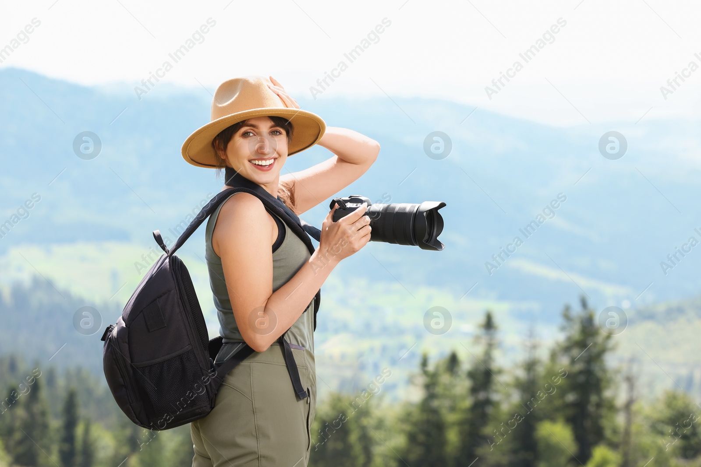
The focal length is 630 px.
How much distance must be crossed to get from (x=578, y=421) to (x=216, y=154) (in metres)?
29.4

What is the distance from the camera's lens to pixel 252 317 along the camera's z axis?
157 centimetres

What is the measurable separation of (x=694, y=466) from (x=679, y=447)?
13.1 ft

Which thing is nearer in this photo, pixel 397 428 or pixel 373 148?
pixel 373 148

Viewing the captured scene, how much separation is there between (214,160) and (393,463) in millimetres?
33534

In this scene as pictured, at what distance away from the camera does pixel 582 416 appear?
91.4 ft

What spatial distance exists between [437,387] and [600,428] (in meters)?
7.28

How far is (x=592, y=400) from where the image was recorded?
27.8 meters

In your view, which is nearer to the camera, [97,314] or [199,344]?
[199,344]

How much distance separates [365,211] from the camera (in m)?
1.72

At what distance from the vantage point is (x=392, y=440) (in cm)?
3769

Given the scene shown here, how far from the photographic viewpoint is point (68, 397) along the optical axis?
34.7 meters

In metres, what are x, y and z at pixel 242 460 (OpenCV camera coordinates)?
(-0.27, 0.58, 1.60)

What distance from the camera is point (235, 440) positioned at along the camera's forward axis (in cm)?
161

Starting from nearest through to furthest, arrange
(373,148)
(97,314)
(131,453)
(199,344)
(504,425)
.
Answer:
(199,344), (373,148), (97,314), (504,425), (131,453)

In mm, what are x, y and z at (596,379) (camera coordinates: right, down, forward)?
(10592, 6312, 27297)

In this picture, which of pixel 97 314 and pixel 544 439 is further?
pixel 544 439

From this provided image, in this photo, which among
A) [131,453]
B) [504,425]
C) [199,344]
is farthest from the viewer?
[131,453]

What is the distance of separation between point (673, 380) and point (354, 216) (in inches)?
3468

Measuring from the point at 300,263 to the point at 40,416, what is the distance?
39498mm

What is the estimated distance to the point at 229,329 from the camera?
5.62ft

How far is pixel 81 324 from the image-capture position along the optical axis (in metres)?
3.37

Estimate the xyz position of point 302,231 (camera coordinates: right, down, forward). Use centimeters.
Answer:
(-13, -1, 168)
